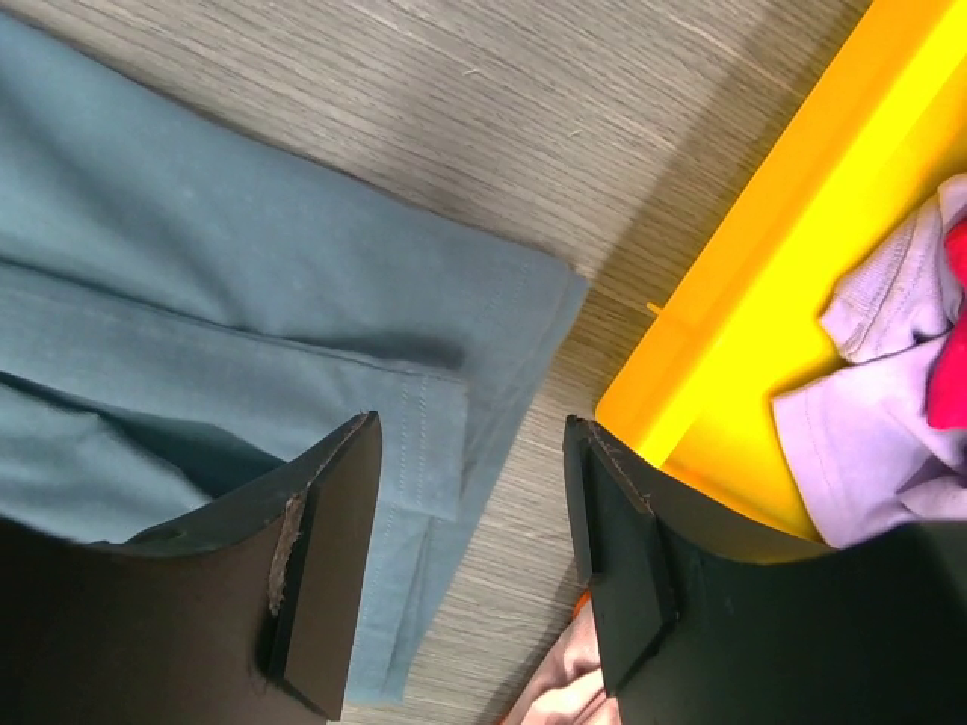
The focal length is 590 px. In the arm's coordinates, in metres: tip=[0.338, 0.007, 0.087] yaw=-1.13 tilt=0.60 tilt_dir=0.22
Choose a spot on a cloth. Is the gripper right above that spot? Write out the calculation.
Cloth: at (213, 295)
Going straight down, the gripper lands at: (448, 355)
Gap right in the picture ≈ -0.079 m
Gap up in the picture ≈ 0.024 m
Picture right, in the arm's axes = (cos(yaw), sin(yaw)) = (cos(-1.13), sin(-1.13)) = (0.427, -0.904)
Picture up, in the arm's axes = (-sin(yaw), cos(yaw)) = (0.904, 0.427)
Move = gap right × picture right + gap up × picture up = -0.079 × (0.427, -0.904) + 0.024 × (0.904, 0.427) = (-0.012, 0.082) m
Target = tip + move = (0.338, 0.007) + (-0.012, 0.082) = (0.326, 0.089) m
Distance to move = √((-0.012)² + 0.082²) = 0.083 m
Lined up (within 0.02 m)? 0.083 ≥ 0.02, so no
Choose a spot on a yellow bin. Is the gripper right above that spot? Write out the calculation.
Yellow bin: at (878, 135)
Going straight down, the gripper lands at: (448, 355)
Gap right in the picture ≈ 0.105 m
Gap up in the picture ≈ 0.073 m
Picture right, in the arm's axes = (cos(yaw), sin(yaw)) = (cos(-1.13), sin(-1.13)) = (0.427, -0.904)
Picture up, in the arm's axes = (-sin(yaw), cos(yaw)) = (0.904, 0.427)
Move = gap right × picture right + gap up × picture up = 0.105 × (0.427, -0.904) + 0.073 × (0.904, 0.427) = (0.111, -0.064) m
Target = tip + move = (0.338, 0.007) + (0.111, -0.064) = (0.449, -0.057) m
Distance to move = √(0.111² + (-0.064)²) = 0.128 m
Lined up (within 0.02 m)? 0.128 ≥ 0.02, so no
